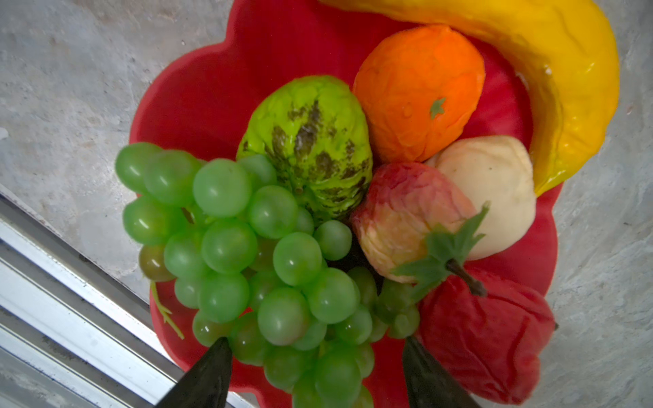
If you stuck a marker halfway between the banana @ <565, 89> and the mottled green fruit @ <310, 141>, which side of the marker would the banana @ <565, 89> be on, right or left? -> Right
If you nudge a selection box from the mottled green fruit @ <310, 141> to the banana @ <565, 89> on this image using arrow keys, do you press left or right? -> Right
